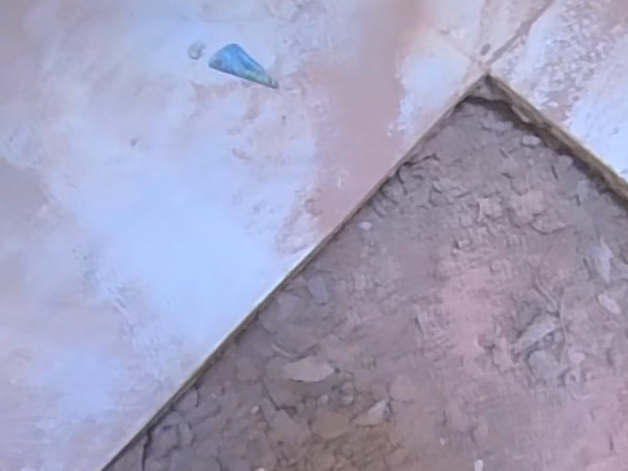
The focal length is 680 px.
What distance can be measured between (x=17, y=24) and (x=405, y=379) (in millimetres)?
416

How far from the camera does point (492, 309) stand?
53.5 centimetres

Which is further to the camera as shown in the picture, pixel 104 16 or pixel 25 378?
pixel 104 16

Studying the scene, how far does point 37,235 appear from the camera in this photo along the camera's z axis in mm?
509

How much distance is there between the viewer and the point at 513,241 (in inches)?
21.47

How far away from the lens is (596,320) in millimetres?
535

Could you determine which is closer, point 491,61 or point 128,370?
point 128,370

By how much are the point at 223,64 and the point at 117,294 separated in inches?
7.65

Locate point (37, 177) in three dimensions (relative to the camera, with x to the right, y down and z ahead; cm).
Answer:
(-20.9, -4.4, 51.9)

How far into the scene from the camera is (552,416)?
0.513m

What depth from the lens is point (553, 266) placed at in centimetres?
54.2

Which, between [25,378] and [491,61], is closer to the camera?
[25,378]

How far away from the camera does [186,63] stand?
542mm

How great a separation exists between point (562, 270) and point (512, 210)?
0.203 feet

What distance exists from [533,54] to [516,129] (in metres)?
0.063

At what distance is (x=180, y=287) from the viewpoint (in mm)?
500

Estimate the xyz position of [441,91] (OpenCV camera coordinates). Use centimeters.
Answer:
(10.0, -11.3, 53.6)

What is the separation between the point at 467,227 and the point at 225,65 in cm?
23.2

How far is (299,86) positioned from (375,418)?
264 millimetres

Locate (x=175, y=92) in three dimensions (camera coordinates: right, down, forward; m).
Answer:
(-0.109, -0.113, 0.537)

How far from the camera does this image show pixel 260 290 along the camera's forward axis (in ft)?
1.646
